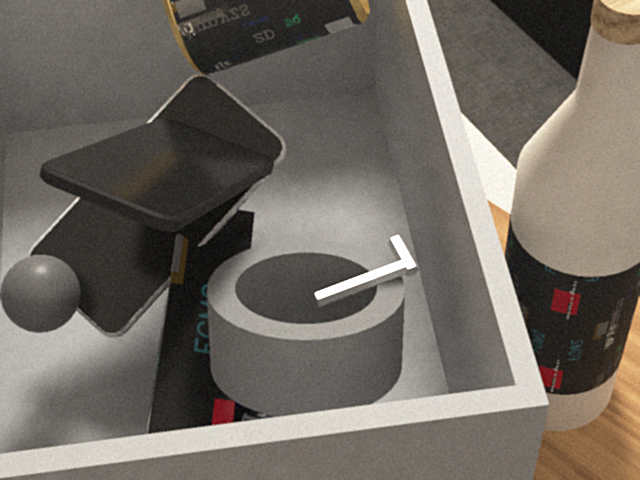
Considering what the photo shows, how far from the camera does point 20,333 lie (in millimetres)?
795

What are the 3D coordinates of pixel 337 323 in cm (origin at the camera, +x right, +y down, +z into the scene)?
(0.9, 4.2, 62.8)

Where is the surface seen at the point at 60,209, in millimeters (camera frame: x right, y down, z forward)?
(-181, -21, 862)

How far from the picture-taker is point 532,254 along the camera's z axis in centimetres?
63.6

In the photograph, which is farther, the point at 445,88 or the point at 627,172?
the point at 445,88

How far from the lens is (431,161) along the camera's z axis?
718 millimetres

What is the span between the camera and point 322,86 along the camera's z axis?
0.919m

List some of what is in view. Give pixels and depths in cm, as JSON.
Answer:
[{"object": "phone", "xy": [158, 173], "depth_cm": 64.4}]

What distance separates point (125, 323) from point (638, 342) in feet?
1.051

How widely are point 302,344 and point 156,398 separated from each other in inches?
4.36

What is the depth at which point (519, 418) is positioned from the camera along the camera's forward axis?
0.562 metres

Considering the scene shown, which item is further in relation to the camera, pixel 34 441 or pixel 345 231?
pixel 345 231

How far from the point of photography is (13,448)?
2.430 feet

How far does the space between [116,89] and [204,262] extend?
0.714 ft

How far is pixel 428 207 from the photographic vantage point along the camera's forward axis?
2.458 ft

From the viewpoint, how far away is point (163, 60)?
2.884 feet

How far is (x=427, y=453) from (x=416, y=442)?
13 mm

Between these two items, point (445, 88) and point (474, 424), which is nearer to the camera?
point (474, 424)
